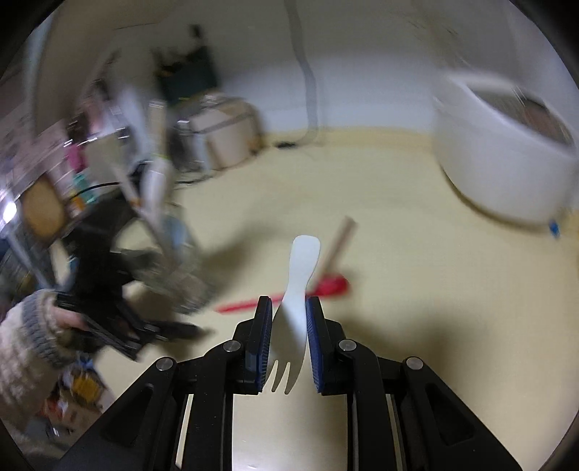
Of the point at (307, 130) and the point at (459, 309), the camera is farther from the point at (307, 130).
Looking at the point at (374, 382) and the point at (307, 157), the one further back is the point at (307, 157).
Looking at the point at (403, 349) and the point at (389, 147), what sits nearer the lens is the point at (403, 349).
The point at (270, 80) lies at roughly 51.2 cm from the camera.
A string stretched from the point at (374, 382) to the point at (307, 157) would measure 55.1 cm.
